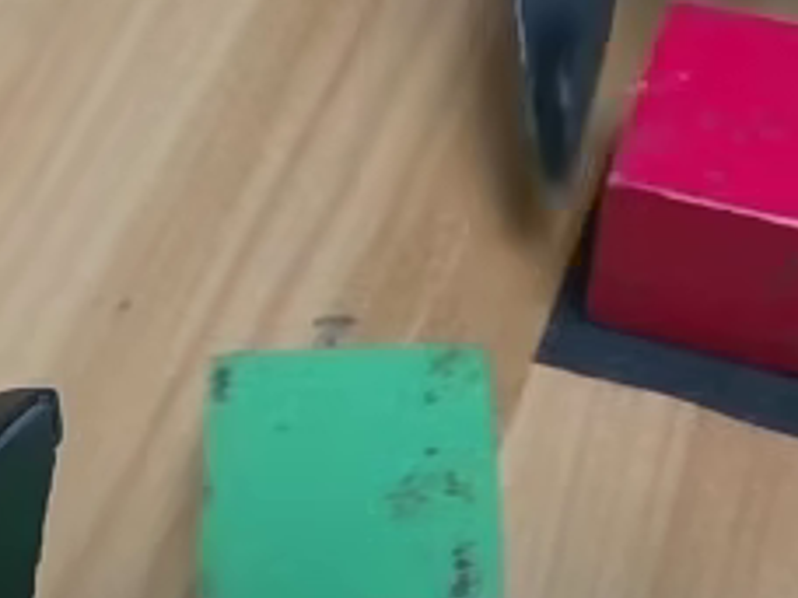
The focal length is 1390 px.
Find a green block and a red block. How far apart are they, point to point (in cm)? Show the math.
Green block: pixel (351, 536), depth ≈ 17.9 cm
Red block: pixel (743, 211), depth ≈ 20.3 cm
Offset in the image plane ≈ 7.3 cm
Depth offset = 20.3 - 17.9 = 2.4 cm
Total distance = √(offset in the image plane² + depth offset²) = √(7.3² + 2.4²) = 7.7 cm
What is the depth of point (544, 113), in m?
0.23
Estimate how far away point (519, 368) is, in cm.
23.6
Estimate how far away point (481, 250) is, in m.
0.25
